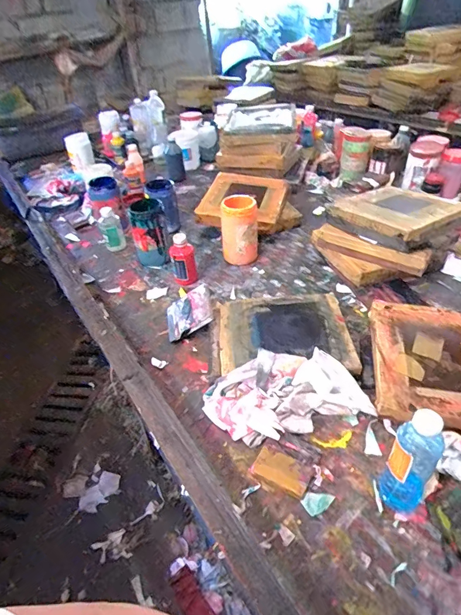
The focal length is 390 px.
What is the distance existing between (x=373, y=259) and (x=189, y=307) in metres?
0.463

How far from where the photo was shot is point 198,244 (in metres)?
1.218

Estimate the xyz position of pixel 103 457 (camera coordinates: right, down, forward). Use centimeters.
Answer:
(-55.3, 65.2, 168.2)

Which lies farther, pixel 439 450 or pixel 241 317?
pixel 241 317

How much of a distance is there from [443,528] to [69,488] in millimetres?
1500

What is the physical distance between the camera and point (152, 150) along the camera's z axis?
1.886 metres

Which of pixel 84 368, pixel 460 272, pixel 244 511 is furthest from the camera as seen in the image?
pixel 84 368

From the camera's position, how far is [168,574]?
52.60 inches

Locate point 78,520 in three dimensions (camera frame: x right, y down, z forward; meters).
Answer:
(-0.601, 0.841, 1.527)

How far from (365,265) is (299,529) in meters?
0.634

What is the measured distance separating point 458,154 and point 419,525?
113.6cm

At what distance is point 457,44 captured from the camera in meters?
2.043

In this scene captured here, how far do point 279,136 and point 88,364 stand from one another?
4.807 ft

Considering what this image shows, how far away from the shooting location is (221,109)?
2.027 m

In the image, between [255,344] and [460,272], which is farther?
[460,272]

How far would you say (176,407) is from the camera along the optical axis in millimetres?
747

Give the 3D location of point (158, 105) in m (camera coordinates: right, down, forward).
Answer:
(-0.366, -1.022, 1.964)

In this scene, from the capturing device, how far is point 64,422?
6.075 ft

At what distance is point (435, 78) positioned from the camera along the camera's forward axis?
1.914 metres

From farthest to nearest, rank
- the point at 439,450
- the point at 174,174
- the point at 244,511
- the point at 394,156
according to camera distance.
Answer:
1. the point at 174,174
2. the point at 394,156
3. the point at 244,511
4. the point at 439,450

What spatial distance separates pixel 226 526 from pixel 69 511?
4.196 ft

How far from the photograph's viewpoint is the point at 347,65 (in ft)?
7.652

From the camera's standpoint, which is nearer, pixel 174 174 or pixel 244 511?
pixel 244 511
